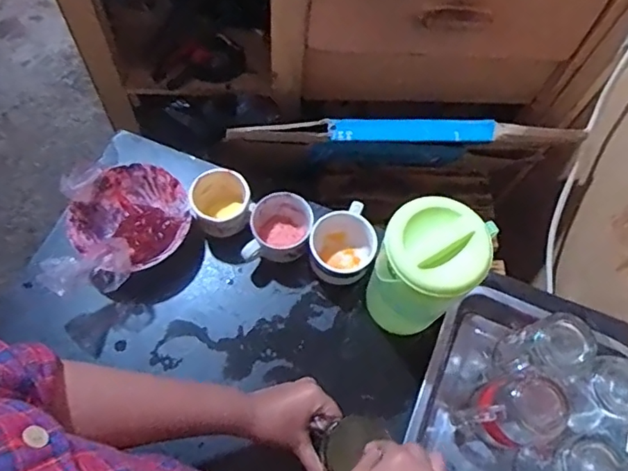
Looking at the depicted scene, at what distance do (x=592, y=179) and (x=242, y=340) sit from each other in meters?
0.600

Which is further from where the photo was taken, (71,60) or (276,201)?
(71,60)

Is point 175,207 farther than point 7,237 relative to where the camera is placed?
No

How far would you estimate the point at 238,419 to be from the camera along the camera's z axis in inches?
21.60

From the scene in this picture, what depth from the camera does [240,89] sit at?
89.2 cm

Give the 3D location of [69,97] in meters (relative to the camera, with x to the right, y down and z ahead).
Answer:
(-0.835, -0.470, 1.842)

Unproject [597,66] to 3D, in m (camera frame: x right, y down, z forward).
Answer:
(0.434, -0.259, 0.826)

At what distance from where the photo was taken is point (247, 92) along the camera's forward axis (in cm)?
87.9

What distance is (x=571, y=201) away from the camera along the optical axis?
0.892 metres

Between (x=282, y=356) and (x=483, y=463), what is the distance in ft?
0.926

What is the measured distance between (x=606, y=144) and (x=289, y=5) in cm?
51.9

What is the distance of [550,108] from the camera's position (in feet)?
3.062

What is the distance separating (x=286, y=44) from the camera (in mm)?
824

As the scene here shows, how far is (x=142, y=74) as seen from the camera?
35.78 inches

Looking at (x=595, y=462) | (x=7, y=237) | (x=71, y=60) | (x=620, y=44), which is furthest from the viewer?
(x=71, y=60)

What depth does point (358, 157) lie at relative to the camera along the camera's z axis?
0.923m

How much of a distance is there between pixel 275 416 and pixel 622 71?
2.175 feet

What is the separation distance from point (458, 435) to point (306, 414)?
0.735 ft

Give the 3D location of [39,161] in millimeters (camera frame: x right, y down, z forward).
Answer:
(-872, -235, 1715)

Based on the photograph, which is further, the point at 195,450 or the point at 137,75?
the point at 137,75

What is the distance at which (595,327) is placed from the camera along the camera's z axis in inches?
29.21

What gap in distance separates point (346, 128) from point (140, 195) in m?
0.306

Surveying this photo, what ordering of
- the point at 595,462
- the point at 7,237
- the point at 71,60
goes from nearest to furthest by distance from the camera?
the point at 595,462, the point at 7,237, the point at 71,60
